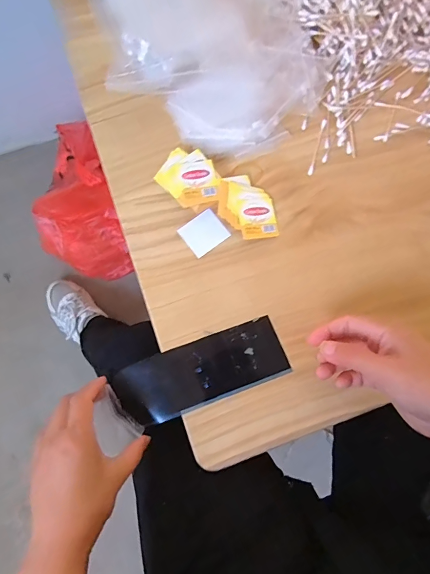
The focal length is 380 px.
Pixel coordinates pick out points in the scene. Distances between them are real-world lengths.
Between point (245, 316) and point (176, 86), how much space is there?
26.7 centimetres

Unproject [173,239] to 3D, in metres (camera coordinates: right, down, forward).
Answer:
(-0.044, -0.050, 0.399)

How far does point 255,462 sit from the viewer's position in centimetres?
41.8

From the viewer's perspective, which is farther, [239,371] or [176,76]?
[176,76]

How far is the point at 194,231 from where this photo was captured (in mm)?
399

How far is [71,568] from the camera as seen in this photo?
10.11 inches

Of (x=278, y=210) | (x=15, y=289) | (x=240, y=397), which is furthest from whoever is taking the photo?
(x=15, y=289)

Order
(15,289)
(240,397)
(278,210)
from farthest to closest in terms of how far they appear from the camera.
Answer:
(15,289)
(278,210)
(240,397)

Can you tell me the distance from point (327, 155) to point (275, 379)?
252mm

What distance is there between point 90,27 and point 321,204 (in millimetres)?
333

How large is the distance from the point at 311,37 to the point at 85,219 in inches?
22.60

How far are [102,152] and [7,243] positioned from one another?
64.4cm

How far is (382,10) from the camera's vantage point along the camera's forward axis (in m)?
0.437

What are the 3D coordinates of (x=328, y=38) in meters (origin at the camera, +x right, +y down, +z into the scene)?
(0.129, -0.282, 0.429)

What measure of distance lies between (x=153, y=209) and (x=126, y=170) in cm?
6.0

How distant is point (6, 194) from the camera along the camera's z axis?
95.6cm

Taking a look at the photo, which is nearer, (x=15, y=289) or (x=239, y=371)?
(x=239, y=371)

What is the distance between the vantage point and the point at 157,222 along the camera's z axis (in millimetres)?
404

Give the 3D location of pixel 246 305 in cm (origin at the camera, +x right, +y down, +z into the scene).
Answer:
(3.2, 1.9, 38.2)

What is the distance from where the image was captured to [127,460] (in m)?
0.334

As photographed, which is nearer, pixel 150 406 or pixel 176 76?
pixel 150 406

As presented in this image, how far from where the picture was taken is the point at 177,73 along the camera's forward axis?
41.4 cm

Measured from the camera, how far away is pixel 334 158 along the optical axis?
42.1 cm
